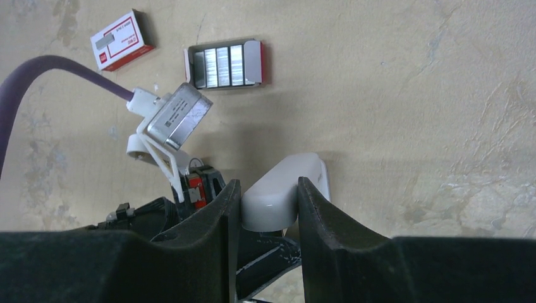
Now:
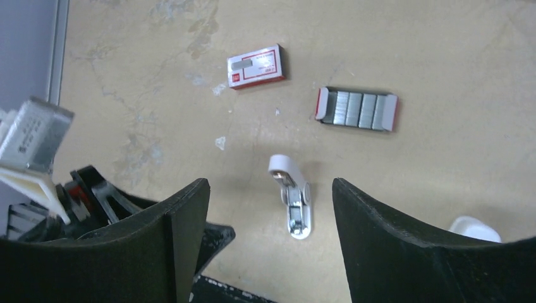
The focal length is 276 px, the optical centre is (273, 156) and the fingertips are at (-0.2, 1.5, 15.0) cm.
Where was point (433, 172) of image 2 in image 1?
[316, 120]
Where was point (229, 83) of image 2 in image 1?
[99, 65]
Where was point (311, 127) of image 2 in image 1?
[190, 97]
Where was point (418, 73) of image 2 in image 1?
[280, 8]
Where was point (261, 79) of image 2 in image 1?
[127, 54]
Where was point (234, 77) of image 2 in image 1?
[101, 58]
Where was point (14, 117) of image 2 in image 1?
out of view
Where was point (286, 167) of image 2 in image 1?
[140, 147]
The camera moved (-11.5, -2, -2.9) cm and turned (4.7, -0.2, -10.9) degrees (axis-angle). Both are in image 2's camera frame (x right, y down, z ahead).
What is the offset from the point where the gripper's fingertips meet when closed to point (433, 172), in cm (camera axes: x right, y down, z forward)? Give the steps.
In image 1: (316, 120)
Lens distortion: small
Corrected for the turn = (316, 120) rotated by (-4.7, 0.2, 10.9) degrees = (321, 151)
Parallax in x = 321 - 433 = -112 px
Pixels from centre = 321 - 273 = 48 px
Depth = (focal length × move right - pixels from centre × move ahead) / parallax = (276 × (-11.5) - 48 × (-2.9)) / (-112) = (-3174 - (-139.2)) / (-112) = -3034.8 / (-112) = 27.1 cm
Right of the camera ≈ 15.9 cm
Down from the camera ≈ 1.6 cm
Offset = (right, down, depth) - fingertips = (15.9, 1.6, 27.1) - (-0.2, 1.5, 15.0) = (16.1, 0.1, 12.1) cm
Between the fingers? no
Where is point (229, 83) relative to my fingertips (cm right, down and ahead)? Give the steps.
In image 1: (99, 65)
Lens distortion: small
Corrected for the turn = (99, 65) rotated by (-4.7, 0.2, 10.9) degrees = (123, 60)
Parallax in x = 123 - 229 = -106 px
Pixels from centre = 123 - 273 = -150 px
Depth = (focal length × move right - pixels from centre × move ahead) / parallax = (276 × (-11.5) - (-150) × (-2.9)) / (-106) = (-3174 - 435) / (-106) = -3609 / (-106) = 34.0 cm
Right of the camera = (x - centre x) × depth / focal length = (229 - 273) × 34.0 / 276 = -5.4 cm
Down from the camera = (y - centre y) × depth / focal length = (83 - 156) × 34.0 / 276 = -9.0 cm
Offset = (right, down, depth) - fingertips = (-5.4, -9.0, 34.0) - (-0.2, 1.5, 15.0) = (-5.2, -10.5, 19.0) cm
Between the fingers? no
